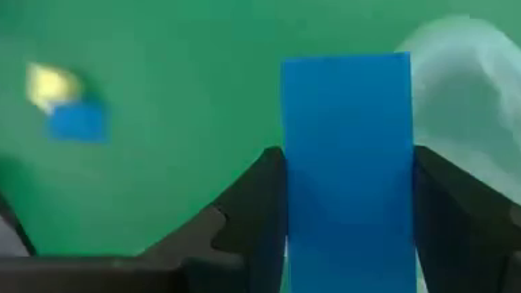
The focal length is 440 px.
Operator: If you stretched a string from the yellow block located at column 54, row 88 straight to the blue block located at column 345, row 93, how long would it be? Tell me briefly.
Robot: 31.5 centimeters
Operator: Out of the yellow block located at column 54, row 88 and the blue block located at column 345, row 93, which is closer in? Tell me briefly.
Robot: I'd say the blue block.
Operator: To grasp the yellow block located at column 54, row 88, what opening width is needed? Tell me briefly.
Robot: Around 4.3 centimeters across.
